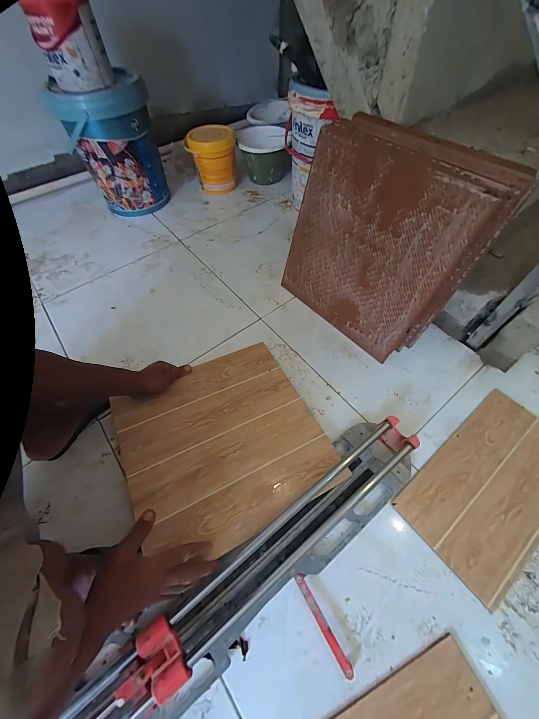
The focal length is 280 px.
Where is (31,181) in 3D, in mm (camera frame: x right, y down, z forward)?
(-1051, -787, 1226)

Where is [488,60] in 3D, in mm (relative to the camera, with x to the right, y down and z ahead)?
(502, -687, 637)

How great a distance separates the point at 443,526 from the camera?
52.3 centimetres

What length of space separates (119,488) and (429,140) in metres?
0.955

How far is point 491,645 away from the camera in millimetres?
447

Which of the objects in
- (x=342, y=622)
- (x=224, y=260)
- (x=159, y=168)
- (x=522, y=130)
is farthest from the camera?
(x=159, y=168)

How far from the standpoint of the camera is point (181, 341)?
80.9cm

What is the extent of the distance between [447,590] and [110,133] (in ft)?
4.864

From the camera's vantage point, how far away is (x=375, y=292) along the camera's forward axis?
2.166 feet

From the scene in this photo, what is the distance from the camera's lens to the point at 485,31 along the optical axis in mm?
566

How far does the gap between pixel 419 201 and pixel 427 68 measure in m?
0.318

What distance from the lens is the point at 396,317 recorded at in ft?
2.127

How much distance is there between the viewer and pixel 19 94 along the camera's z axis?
878 mm

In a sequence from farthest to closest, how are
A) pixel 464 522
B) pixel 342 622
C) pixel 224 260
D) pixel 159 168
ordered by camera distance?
pixel 159 168 > pixel 224 260 > pixel 464 522 > pixel 342 622

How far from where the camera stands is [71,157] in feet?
3.960

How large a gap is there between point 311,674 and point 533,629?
1.220 ft

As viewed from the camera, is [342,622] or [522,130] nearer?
[342,622]

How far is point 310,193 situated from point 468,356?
59.0 cm

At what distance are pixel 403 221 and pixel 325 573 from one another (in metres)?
0.687

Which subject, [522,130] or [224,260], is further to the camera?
[224,260]

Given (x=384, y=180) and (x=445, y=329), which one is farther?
(x=445, y=329)

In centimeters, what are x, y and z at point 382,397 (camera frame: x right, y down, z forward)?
(27.7, 9.4, 68.1)

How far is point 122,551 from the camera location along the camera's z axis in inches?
14.79
